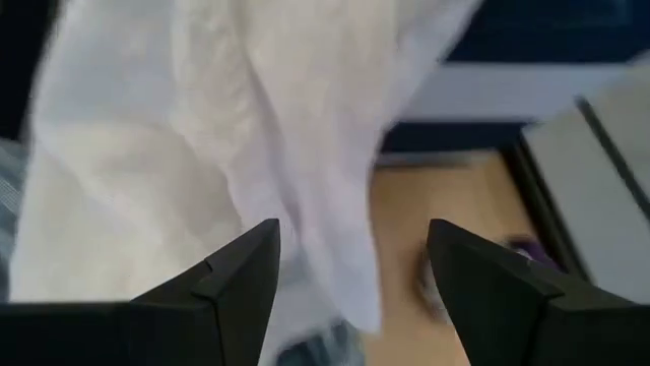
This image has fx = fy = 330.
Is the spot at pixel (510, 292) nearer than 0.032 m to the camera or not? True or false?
false
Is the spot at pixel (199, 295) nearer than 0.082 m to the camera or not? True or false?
true
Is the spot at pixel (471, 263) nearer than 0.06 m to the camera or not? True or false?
false
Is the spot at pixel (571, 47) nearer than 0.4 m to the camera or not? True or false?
true
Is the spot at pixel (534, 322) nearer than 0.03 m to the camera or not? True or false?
false
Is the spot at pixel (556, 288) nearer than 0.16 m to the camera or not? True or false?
true
